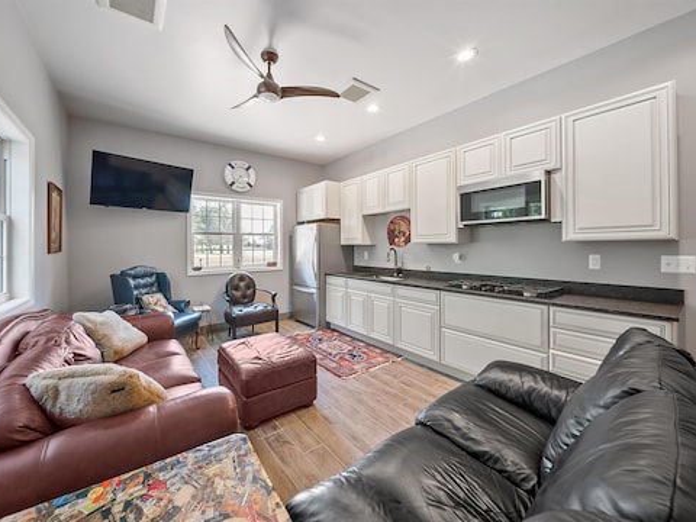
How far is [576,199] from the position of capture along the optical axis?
246 centimetres

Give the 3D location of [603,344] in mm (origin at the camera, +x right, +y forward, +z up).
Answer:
(1741, 2161, -572)

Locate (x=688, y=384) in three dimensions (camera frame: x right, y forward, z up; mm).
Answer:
(1016, 965, -373)

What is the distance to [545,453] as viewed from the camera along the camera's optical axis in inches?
46.3

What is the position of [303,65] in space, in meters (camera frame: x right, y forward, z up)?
(-0.41, 2.62, 1.75)

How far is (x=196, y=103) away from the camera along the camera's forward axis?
3.14 m

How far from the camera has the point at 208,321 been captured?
429 cm

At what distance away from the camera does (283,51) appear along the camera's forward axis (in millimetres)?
2417

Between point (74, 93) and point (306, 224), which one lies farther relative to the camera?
point (306, 224)

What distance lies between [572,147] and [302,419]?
9.74 feet

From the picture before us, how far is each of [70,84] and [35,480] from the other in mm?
3524

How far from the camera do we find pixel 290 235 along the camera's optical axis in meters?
5.16

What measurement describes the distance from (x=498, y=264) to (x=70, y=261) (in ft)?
16.2

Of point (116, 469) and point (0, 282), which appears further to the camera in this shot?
point (0, 282)

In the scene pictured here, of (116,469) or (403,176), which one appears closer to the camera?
(116,469)

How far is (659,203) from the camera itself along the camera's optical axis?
2.16m

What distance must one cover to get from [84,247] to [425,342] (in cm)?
422

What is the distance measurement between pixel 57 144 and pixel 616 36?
5119 mm

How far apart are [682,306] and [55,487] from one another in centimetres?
350

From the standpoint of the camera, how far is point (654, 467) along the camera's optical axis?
601 millimetres

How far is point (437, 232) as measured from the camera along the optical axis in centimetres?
345

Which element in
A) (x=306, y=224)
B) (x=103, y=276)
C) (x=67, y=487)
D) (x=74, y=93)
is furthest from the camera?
(x=306, y=224)

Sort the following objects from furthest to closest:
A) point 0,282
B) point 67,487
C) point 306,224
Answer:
1. point 306,224
2. point 0,282
3. point 67,487
